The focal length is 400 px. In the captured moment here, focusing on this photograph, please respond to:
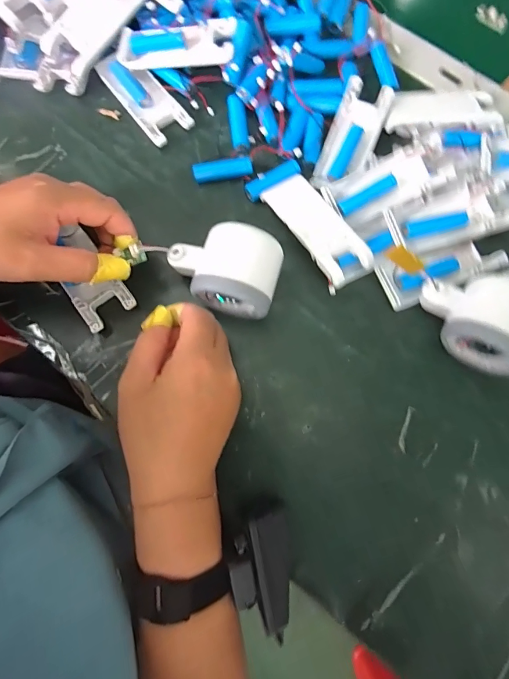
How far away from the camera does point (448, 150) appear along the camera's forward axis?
33.3 cm

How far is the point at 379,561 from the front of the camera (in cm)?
28.6

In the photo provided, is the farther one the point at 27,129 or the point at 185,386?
the point at 27,129

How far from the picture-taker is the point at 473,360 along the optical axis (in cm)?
30.1

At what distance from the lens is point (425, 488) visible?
297 millimetres

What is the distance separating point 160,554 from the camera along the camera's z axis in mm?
248

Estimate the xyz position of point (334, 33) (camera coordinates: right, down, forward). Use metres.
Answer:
(0.078, -0.293, 0.353)

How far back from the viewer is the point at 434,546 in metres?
0.29

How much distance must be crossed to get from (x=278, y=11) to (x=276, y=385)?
0.35m

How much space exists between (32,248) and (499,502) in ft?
1.20

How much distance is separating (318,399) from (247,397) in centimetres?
5.4

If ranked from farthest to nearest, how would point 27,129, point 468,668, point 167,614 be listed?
point 27,129
point 468,668
point 167,614

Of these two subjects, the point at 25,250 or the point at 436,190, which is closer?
the point at 25,250

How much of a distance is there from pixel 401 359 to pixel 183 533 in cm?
19.7

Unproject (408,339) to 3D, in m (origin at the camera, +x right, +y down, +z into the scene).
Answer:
(0.124, -0.002, 0.317)

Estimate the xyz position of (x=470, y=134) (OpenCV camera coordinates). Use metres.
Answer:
(0.192, -0.182, 0.329)

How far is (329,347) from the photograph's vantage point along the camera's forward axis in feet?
1.03

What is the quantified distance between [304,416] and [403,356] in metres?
0.09

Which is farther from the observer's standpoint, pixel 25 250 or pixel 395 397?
pixel 395 397

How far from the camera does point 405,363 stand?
31.3cm

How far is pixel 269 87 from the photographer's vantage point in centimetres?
34.0

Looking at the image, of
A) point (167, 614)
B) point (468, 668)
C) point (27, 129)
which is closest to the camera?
point (167, 614)

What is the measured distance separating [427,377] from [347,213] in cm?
14.7
